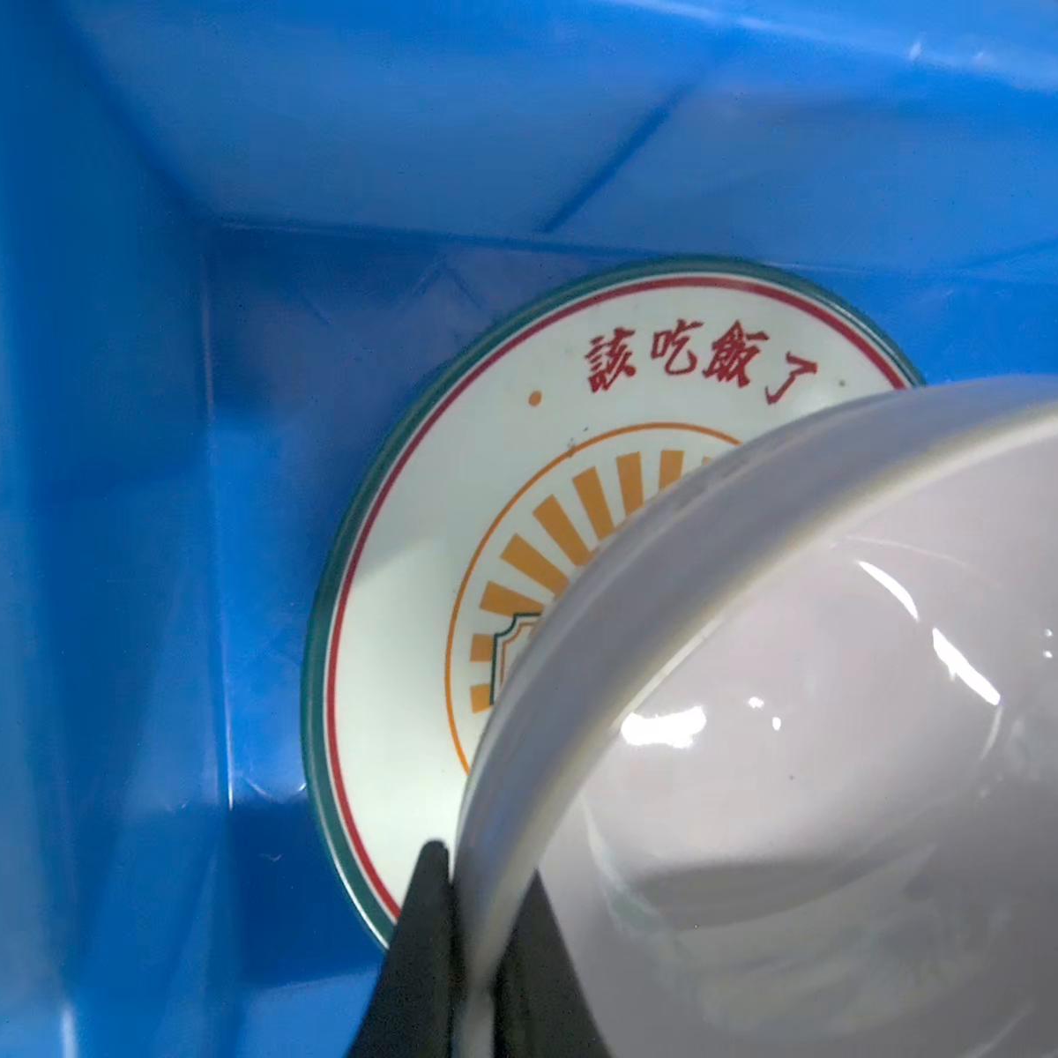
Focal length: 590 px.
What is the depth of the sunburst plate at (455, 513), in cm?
14.0
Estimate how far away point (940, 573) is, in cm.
11.9
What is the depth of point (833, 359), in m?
0.162
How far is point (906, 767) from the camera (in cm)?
13.6
